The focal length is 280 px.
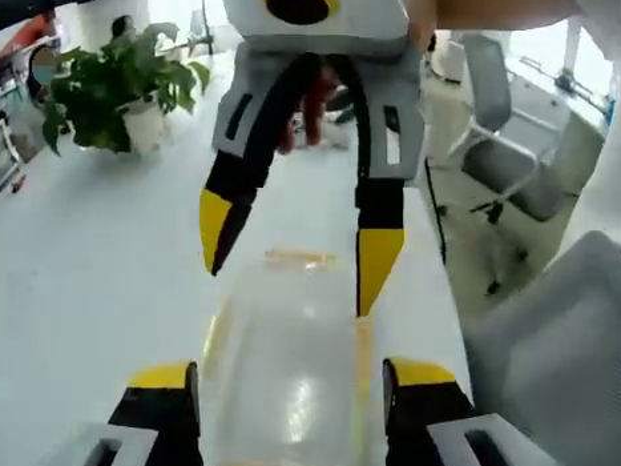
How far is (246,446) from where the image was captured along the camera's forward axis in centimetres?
18.3

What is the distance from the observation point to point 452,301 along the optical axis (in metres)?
0.28

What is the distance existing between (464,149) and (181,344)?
1.16 meters

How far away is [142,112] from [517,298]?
2.036 ft

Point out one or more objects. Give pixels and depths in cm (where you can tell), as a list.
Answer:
- potted plant [119, 85]: 37.0 cm
- clear container [287, 390]
- white table [59, 298]: 26.6 cm

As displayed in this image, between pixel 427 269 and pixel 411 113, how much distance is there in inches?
9.51

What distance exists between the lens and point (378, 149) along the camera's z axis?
120mm

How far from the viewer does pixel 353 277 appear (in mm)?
309

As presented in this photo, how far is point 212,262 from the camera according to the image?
155mm

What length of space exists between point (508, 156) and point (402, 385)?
1.32 metres

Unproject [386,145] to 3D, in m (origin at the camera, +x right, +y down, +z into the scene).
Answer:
(0.034, -0.039, 0.119)

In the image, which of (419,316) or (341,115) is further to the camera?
(341,115)

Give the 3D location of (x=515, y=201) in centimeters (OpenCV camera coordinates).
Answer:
(79.4, -11.8, 87.8)

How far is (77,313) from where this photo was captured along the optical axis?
0.841ft

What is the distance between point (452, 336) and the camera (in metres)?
0.25

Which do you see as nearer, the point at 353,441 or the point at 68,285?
the point at 353,441

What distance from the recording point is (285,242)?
34.5 centimetres

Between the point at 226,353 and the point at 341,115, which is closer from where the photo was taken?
the point at 226,353
